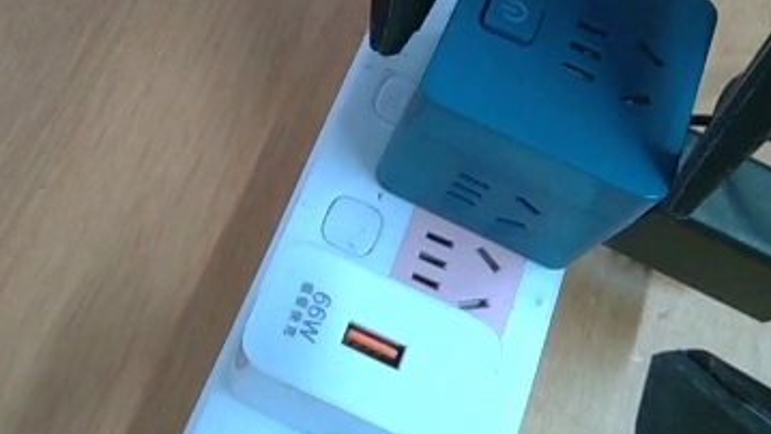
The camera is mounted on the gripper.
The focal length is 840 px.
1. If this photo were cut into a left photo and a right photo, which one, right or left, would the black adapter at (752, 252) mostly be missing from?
left
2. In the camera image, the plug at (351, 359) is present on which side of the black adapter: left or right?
left
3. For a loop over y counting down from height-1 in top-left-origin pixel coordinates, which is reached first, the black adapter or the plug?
the plug
